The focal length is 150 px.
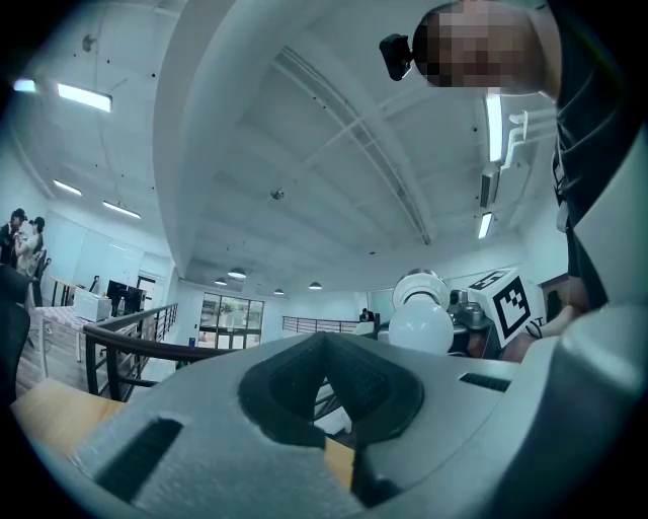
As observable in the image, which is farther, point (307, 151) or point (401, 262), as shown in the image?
point (401, 262)

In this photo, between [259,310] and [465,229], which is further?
[259,310]

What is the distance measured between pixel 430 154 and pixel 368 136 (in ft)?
4.003

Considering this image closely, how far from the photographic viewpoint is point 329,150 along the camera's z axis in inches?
83.39

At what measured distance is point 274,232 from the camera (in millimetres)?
4586

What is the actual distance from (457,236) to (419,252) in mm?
1368

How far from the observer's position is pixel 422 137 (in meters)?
1.673

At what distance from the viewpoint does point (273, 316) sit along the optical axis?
706.0cm

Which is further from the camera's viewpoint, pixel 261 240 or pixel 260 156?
pixel 261 240

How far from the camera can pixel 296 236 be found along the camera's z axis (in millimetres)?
4784

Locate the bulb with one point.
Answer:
[421,326]

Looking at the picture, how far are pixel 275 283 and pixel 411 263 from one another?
235.36 inches

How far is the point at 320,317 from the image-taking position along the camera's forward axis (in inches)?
241.66

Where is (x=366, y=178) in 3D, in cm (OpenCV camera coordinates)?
(79.2, -145.6, 260.6)

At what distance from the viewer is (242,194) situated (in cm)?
304.5

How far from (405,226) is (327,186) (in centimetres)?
252.9

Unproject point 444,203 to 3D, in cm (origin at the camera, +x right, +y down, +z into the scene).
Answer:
(279.7, -124.0, 286.4)

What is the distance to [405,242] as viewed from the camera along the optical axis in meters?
4.827
